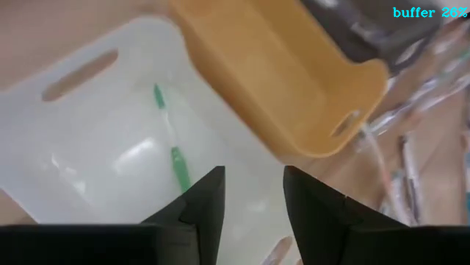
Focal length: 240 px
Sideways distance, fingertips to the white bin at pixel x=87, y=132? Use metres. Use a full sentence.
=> The lateral shift required before the jaws line up with the white bin at pixel x=87, y=132 is 0.136 m left.
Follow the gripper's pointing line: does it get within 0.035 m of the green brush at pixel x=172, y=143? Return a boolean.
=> false
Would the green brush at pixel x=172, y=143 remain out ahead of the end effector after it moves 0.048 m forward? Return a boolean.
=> true
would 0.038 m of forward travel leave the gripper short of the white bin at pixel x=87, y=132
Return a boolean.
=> true
